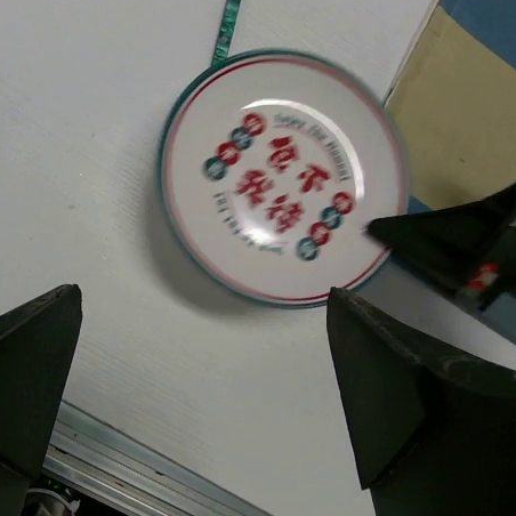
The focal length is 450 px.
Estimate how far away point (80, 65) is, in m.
0.385
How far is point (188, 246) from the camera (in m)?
0.317
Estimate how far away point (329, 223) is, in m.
0.353
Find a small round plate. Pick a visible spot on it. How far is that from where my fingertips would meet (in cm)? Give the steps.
Where the fingertips would meet: at (201, 296), depth ≈ 14.9 cm
Small round plate: at (283, 159), depth ≈ 35.3 cm
Ahead = object depth - fingertip depth = 35.3 - 14.9 = 20.4 cm
Right of the fingertips ≈ 5.7 cm
Down from the fingertips ≈ -8.5 cm
Straight-line distance = √(ahead² + right² + down²) = √(20.4² + 5.7² + (-8.5)²) = 22.8 cm
